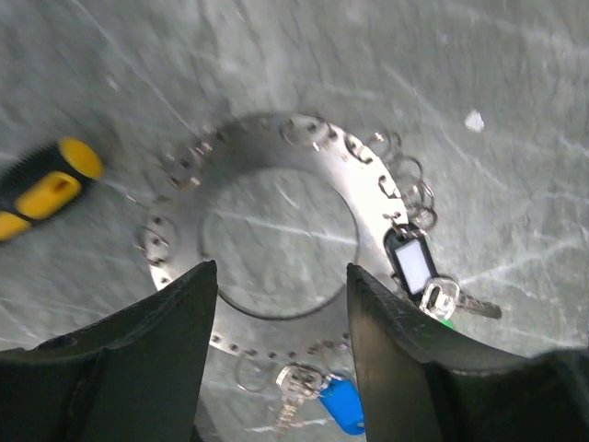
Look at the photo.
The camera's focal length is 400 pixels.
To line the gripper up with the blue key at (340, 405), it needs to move 33 mm right.
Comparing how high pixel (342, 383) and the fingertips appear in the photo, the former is lower.
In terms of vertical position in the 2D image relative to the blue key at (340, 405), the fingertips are further up.
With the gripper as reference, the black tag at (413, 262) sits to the right.
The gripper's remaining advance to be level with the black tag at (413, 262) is 42 mm.
